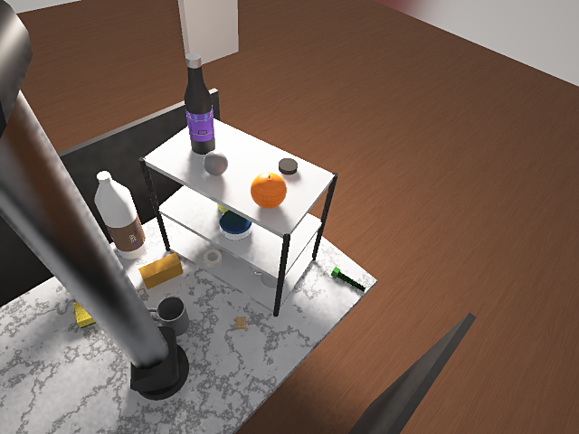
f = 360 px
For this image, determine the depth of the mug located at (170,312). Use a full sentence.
The camera depth at the mug located at (170,312) is 99.2 centimetres.

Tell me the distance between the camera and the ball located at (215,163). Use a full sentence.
Looking through the camera, the ball located at (215,163) is about 80.0 centimetres away.

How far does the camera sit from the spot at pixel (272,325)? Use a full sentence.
From the viewpoint of this photo, the spot at pixel (272,325) is 101.1 centimetres away.

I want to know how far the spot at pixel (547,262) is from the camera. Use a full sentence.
The spot at pixel (547,262) is at a depth of 235.7 centimetres.

